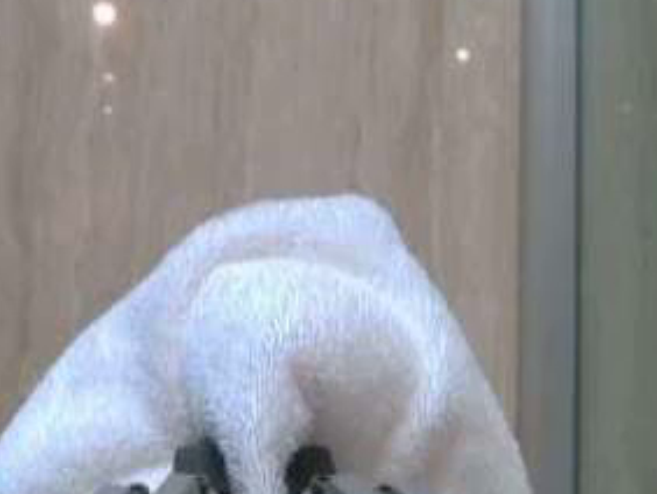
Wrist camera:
1. Estimate how far from the lens the surface at (154, 355) is.
8.4 inches
2. How far from the surface at (576, 40) is the surface at (567, 252)?
5.2 inches
3. How far does the camera sit from the surface at (602, 131)?
26.7 inches
4. how far away is the surface at (574, 122) from the camera in this shot
25.4 inches
5. Please tell me the depth of the surface at (567, 252) as seen from the camera.
24.7 inches
6. dist the surface at (574, 122) to the surface at (562, 108)?
0.5 inches
